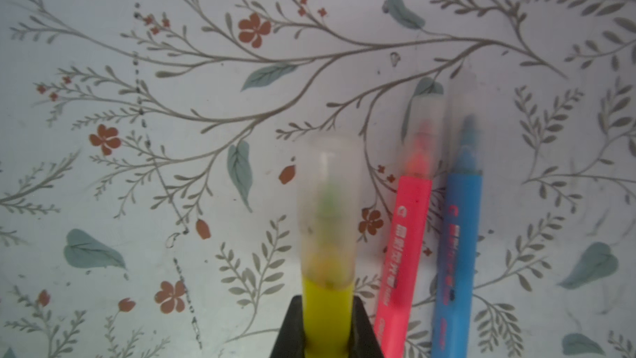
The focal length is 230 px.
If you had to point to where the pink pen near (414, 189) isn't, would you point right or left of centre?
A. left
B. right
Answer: A
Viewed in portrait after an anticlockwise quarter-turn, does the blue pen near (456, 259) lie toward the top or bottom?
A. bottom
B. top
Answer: B
